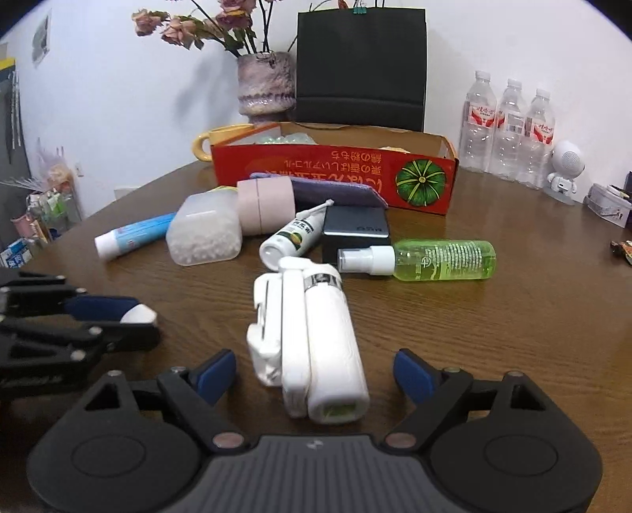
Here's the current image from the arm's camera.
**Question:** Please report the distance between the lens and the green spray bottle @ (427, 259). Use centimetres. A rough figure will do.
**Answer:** 20 centimetres.

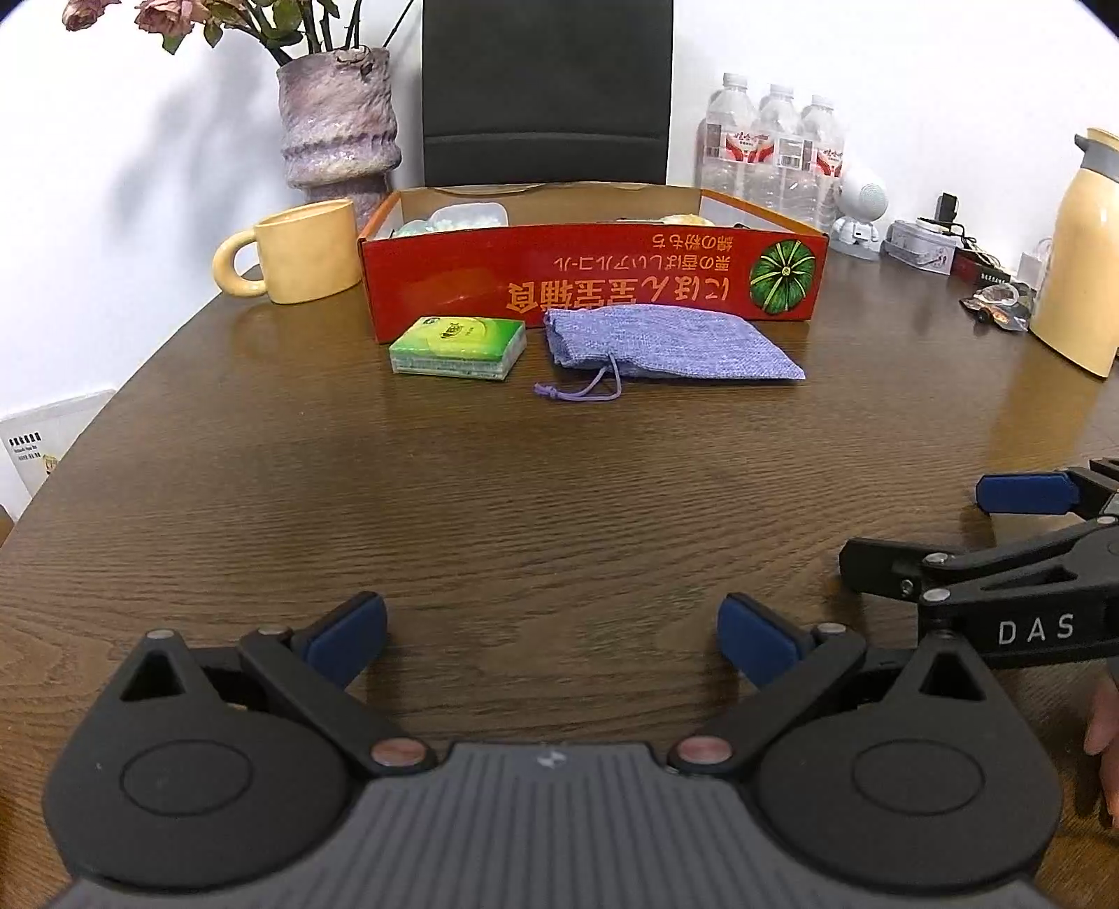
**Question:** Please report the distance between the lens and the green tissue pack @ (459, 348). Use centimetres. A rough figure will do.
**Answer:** 27 centimetres.

